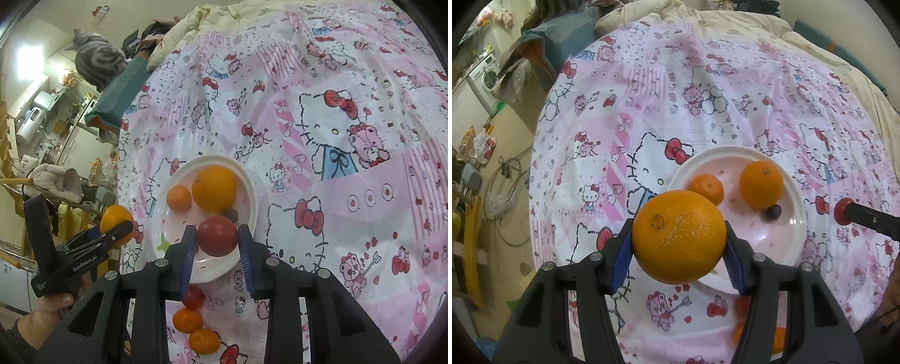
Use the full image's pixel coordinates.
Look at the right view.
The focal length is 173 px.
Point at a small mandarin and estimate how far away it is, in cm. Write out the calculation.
Location: (706, 187)
Endpoints: (692, 178), (723, 195)
Apparent size = √((723 − 692)² + (195 − 178)²) = 35 px
Real size ≈ 4.3 cm
Distance = focal length × real size ÷ apparent size = 173 × 4.3 ÷ 35 = 21.3 cm
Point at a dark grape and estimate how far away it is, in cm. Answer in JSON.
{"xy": [773, 211], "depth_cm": 20.8}
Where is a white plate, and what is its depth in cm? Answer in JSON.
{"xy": [798, 224], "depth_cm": 19.3}
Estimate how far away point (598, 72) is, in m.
0.278
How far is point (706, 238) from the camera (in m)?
0.087
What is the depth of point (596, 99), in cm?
27.4
